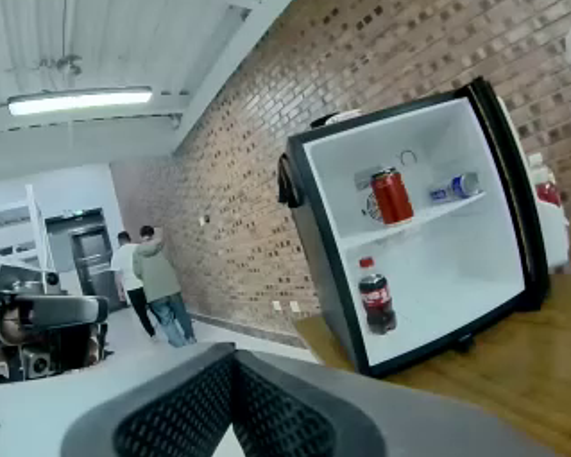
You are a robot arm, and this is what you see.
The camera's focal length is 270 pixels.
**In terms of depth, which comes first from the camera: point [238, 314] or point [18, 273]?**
point [18, 273]

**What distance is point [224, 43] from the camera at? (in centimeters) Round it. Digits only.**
232

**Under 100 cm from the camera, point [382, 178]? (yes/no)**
Yes

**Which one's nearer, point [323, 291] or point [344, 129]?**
point [344, 129]

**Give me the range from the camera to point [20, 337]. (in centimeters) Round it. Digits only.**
18

